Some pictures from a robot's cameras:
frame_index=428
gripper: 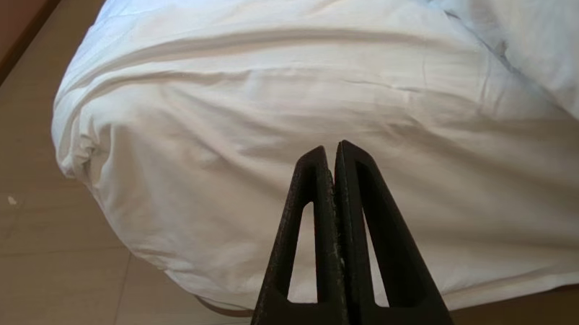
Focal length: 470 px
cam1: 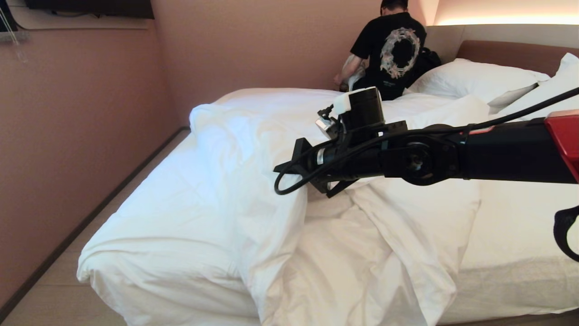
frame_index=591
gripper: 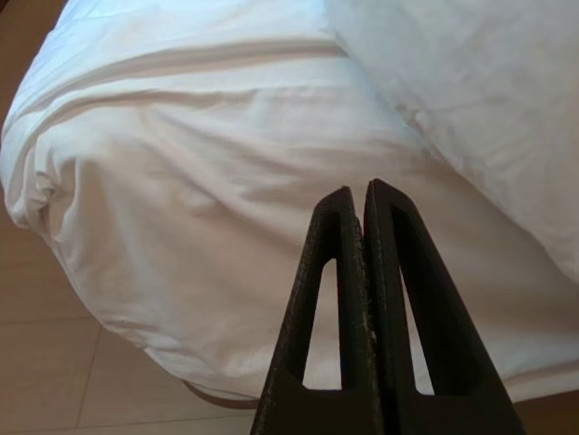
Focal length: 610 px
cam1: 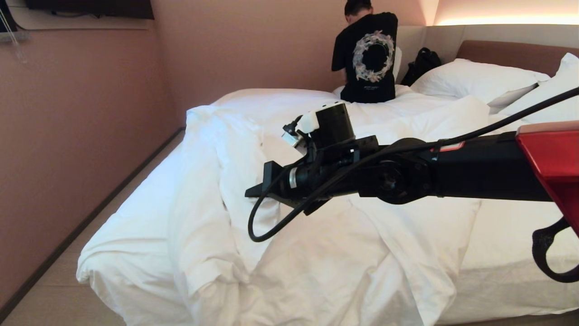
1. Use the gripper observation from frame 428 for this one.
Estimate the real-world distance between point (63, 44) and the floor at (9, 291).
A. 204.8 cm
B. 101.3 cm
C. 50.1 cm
B
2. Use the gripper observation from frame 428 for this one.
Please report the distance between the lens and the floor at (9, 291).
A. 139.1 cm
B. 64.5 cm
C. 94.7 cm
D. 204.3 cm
C
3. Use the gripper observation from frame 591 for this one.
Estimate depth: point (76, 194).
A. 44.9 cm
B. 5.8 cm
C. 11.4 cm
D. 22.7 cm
A
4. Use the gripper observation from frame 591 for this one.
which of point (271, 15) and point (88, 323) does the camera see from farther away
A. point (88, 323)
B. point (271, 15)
A
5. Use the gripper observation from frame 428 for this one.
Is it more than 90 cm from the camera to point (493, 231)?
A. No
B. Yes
A
